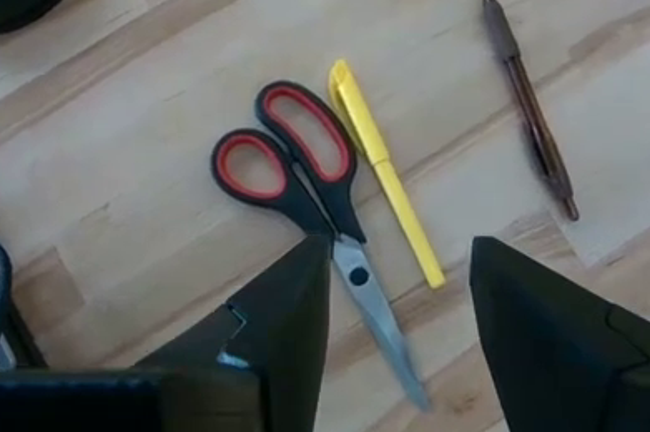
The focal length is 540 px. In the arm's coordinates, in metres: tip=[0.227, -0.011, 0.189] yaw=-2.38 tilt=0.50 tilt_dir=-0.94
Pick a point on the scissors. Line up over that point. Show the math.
Scissors: pixel (320, 211)
Where the gripper would land: (347, 250)
Offset right in the image ~ -0.015 m
Offset up in the image ~ 0.021 m
Image right, in the arm's axes = (cos(yaw), sin(yaw)) = (cos(-2.38), sin(-2.38)) = (-0.724, -0.690)
Image up, in the arm's axes = (-sin(yaw), cos(yaw)) = (0.690, -0.724)
Move = offset right * image right + offset up * image up = -0.015 * (-0.724, -0.690) + 0.021 * (0.690, -0.724) = (0.025, -0.005) m
New position = tip + move = (0.227, -0.011) + (0.025, -0.005) = (0.252, -0.016) m
Length of the move = sqrt(0.025**2 + (-0.005)**2) = 0.025 m
Lined up before the move (within 0.02 m)? 0.025 >= 0.02, so no
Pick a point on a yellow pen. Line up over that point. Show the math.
Yellow pen: pixel (344, 93)
Where the gripper would land: (347, 250)
Offset right in the image ~ -0.001 m
Offset up in the image ~ 0.087 m
Image right, in the arm's axes = (cos(yaw), sin(yaw)) = (cos(-2.38), sin(-2.38)) = (-0.724, -0.690)
Image up, in the arm's axes = (-sin(yaw), cos(yaw)) = (0.690, -0.724)
Move = offset right * image right + offset up * image up = -0.001 * (-0.724, -0.690) + 0.087 * (0.690, -0.724) = (0.061, -0.062) m
New position = tip + move = (0.227, -0.011) + (0.061, -0.062) = (0.288, -0.073) m
Length of the move = sqrt(0.061**2 + (-0.062)**2) = 0.087 m
Lined up before the move (within 0.02 m)? 0.087 >= 0.02, so no
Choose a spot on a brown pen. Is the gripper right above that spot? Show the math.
Brown pen: pixel (544, 148)
Where the gripper would land: (347, 250)
Offset right in the image ~ 0.112 m
Offset up in the image ~ 0.056 m
Image right, in the arm's axes = (cos(yaw), sin(yaw)) = (cos(-2.38), sin(-2.38)) = (-0.724, -0.690)
Image up, in the arm's axes = (-sin(yaw), cos(yaw)) = (0.690, -0.724)
Move = offset right * image right + offset up * image up = 0.112 * (-0.724, -0.690) + 0.056 * (0.690, -0.724) = (-0.042, -0.118) m
New position = tip + move = (0.227, -0.011) + (-0.042, -0.118) = (0.185, -0.129) m
Length of the move = sqrt((-0.042)**2 + (-0.118)**2) = 0.125 m
Lined up (within 0.02 m)? 0.125 >= 0.02, so no
